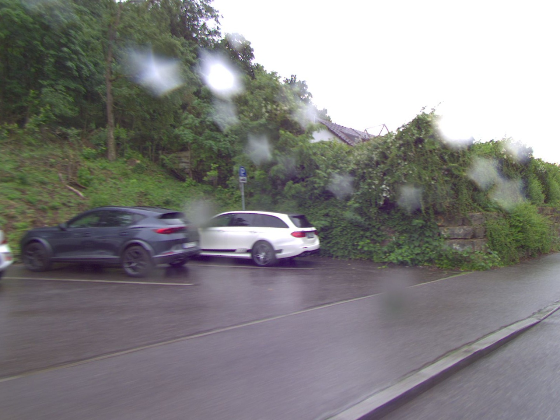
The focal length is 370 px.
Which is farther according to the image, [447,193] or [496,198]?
[496,198]

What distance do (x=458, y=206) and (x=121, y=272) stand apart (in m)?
9.27

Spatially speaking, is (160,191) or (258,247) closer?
(258,247)

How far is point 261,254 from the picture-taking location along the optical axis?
9.94 meters

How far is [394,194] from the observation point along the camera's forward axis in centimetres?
1110

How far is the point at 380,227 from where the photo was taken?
457 inches

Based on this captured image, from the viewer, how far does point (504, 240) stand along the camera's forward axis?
33.6ft

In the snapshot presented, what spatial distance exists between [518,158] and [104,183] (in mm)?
17254

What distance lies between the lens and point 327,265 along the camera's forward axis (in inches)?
386

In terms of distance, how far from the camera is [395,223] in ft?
37.0

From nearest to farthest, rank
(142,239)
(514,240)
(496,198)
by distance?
(142,239), (514,240), (496,198)

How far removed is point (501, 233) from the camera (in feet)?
34.0

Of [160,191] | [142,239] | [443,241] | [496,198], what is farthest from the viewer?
[160,191]

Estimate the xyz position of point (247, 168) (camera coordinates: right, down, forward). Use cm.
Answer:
(-143, -179, 1636)

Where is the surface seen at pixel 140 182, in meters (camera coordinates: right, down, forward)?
(-7.00, -1.32, 19.01)

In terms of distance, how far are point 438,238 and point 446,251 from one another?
556 mm

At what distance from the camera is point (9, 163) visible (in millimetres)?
15794

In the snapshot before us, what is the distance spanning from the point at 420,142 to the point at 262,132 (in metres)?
6.17

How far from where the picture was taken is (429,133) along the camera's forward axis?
35.2 feet

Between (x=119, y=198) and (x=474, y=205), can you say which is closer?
(x=474, y=205)

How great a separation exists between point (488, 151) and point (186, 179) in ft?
47.6

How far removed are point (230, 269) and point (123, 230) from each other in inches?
101

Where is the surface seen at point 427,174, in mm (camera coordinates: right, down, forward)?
(4210, -961, 10157)
